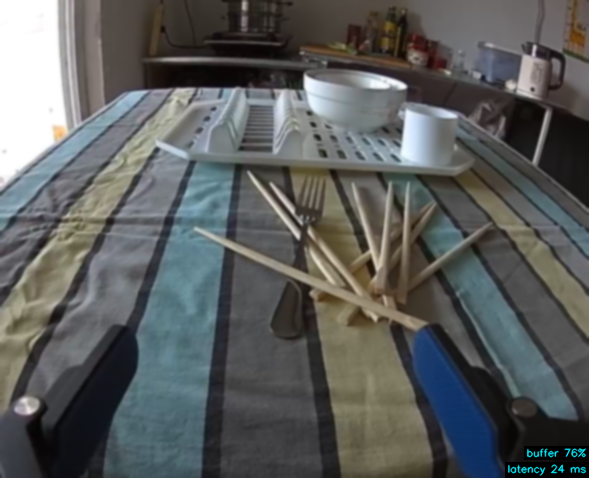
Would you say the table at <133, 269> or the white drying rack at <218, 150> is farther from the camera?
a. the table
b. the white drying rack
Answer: b
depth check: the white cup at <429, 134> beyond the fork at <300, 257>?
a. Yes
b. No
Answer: a
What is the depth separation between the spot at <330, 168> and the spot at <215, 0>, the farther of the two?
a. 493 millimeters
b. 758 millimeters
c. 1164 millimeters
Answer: c
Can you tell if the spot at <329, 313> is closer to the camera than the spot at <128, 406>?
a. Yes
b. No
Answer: b
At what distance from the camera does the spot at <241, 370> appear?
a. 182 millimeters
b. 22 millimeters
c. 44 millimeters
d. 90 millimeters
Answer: a
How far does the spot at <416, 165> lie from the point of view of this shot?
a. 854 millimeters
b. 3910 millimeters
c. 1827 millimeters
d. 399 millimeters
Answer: d
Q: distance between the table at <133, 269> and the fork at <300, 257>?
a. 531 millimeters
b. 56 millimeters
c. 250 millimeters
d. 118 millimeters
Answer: d
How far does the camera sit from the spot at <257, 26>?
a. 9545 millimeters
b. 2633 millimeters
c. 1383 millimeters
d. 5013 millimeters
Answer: c
